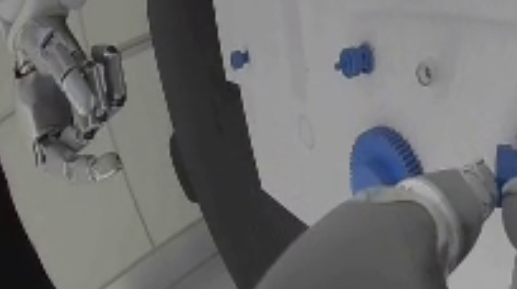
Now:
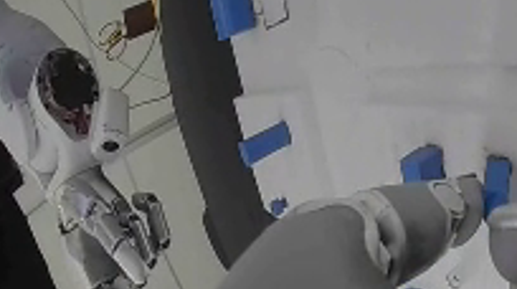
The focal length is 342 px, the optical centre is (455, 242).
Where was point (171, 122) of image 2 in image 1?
[145, 40]
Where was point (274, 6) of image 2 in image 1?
out of view
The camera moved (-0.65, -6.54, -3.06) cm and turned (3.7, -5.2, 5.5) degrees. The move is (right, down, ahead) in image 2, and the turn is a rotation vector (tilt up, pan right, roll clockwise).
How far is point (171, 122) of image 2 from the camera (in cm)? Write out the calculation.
Same point in image 1: (145, 40)
Lens distortion: too large to triangulate
Depth by eye ~ 123.6 cm
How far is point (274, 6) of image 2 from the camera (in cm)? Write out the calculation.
Same point in image 1: out of view, so can't triangulate
Depth by eye ~ 17.5 cm
